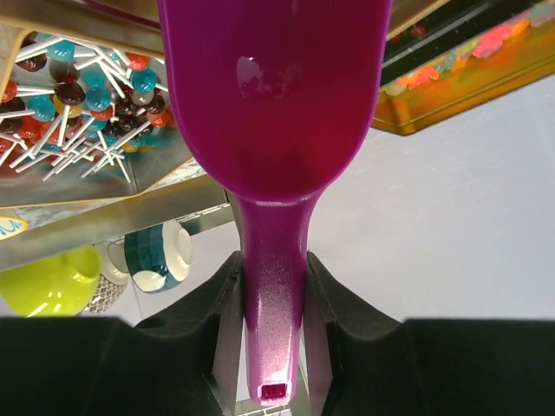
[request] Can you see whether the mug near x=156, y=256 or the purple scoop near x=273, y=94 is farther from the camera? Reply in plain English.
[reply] The mug, I'd say.
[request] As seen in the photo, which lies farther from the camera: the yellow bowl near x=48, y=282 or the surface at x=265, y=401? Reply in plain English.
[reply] The yellow bowl near x=48, y=282.
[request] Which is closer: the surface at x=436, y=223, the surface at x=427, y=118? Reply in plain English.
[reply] Should be the surface at x=427, y=118.
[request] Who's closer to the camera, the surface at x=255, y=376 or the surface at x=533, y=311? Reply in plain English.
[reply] It's the surface at x=255, y=376.
